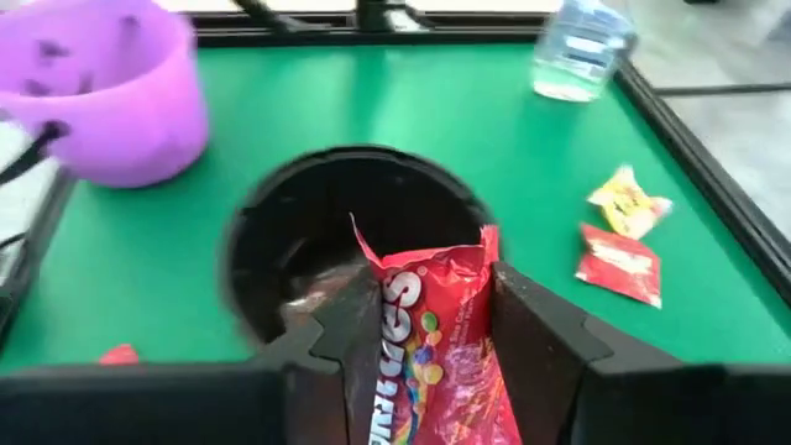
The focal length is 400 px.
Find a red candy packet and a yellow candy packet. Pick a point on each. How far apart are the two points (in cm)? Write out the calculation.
Red candy packet: pixel (619, 265), depth ≈ 40.3 cm
Yellow candy packet: pixel (633, 210), depth ≈ 43.9 cm
Difference across the image ≈ 6.6 cm
Depth difference = 43.9 - 40.3 = 3.6 cm
Distance = √(difference across the image² + depth difference²) = √(6.6² + 3.6²) = 7.5 cm
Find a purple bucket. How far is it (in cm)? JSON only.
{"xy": [97, 118], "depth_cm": 33.6}
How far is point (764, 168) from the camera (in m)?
1.781
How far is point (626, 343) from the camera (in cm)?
6.5
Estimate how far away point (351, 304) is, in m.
0.080
